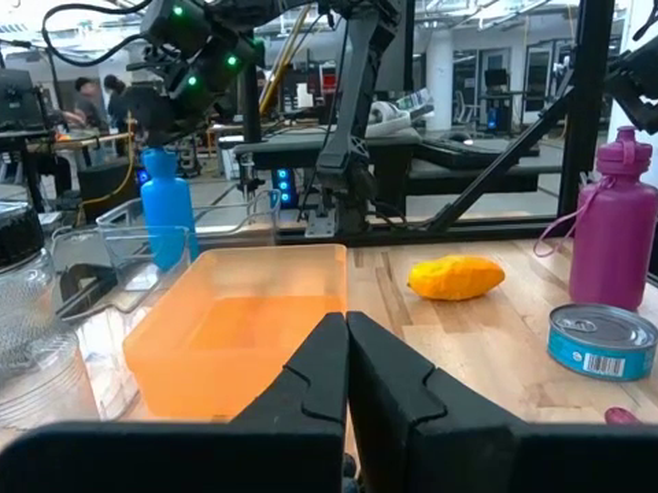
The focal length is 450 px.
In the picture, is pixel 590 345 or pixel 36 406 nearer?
pixel 36 406

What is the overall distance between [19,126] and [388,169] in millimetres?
3705

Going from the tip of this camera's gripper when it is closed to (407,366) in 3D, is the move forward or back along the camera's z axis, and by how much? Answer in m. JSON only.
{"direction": "back", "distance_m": 0.034}

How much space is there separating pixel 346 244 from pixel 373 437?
27.23 inches

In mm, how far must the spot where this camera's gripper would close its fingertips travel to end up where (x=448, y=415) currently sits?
51

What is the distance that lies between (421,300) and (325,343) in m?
0.485

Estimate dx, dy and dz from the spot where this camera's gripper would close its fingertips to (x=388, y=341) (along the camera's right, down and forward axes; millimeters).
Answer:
(7, -2, -22)

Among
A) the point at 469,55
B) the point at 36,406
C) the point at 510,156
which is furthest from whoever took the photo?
the point at 469,55

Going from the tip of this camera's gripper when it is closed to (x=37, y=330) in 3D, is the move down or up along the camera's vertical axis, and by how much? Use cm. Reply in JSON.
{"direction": "down", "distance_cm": 2.1}

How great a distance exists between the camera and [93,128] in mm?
4451

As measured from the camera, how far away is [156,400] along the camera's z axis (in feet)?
1.175

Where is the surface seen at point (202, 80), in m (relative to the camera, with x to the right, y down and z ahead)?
(-0.161, -0.210, 0.552)

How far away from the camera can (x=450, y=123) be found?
435.9 cm

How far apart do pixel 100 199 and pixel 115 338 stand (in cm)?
446.4

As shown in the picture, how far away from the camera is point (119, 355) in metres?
0.461

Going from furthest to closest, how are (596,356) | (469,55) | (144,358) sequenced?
(469,55), (596,356), (144,358)

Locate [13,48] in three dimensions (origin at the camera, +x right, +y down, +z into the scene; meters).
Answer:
(-3.111, -1.951, 4.181)

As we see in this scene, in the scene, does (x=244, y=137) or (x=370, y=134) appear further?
(x=244, y=137)

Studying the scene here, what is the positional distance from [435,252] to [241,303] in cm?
32.2

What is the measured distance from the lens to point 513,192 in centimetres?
106.3

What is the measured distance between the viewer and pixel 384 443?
73 mm

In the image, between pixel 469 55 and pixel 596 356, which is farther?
pixel 469 55

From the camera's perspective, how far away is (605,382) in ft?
1.267

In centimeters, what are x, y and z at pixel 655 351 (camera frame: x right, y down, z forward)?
(30.6, 9.8, 42.8)

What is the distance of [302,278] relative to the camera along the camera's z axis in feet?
1.906

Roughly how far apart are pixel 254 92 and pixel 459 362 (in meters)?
0.915

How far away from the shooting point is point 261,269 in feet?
1.903
